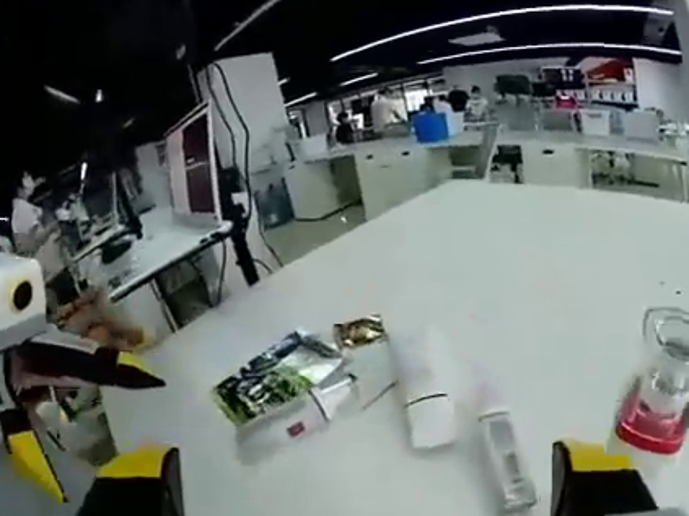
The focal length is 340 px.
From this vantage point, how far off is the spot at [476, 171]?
Around 2144 mm.

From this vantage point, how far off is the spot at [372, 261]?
Around 653 mm.

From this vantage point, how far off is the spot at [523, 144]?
Around 2029 mm.

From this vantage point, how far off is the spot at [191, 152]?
Around 662 mm.

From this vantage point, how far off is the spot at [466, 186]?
Around 1070 mm.

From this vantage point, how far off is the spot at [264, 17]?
Around 3493 mm.

